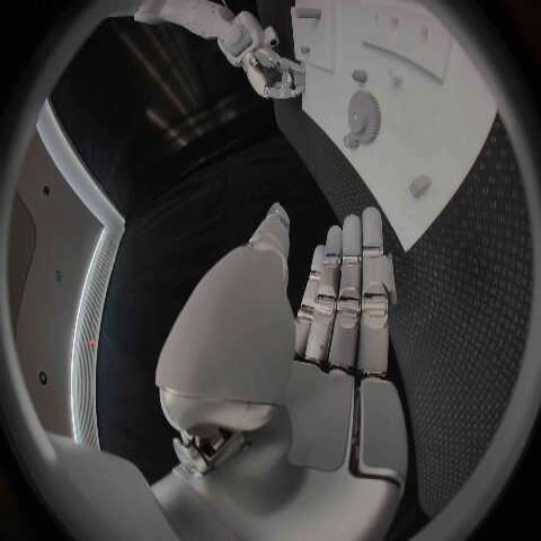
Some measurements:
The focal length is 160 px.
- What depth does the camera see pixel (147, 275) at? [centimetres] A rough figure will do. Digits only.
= 96
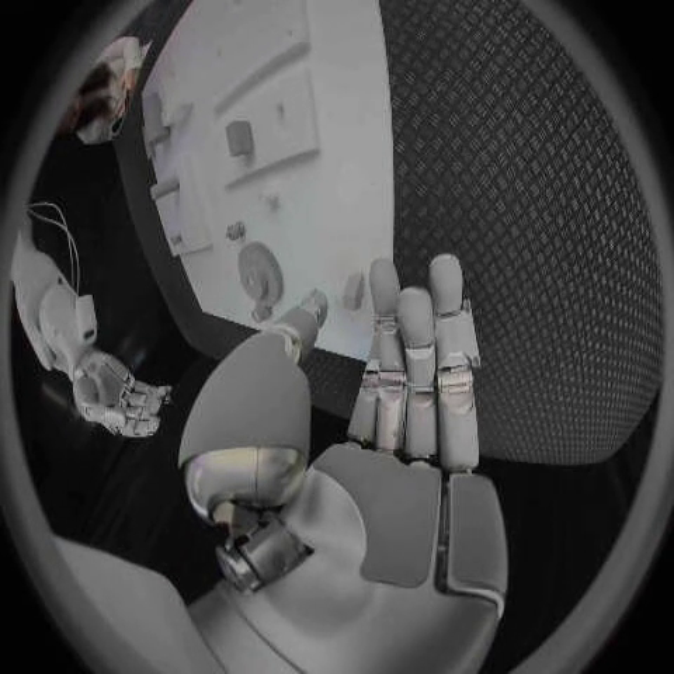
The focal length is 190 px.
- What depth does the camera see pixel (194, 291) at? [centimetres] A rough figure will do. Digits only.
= 32
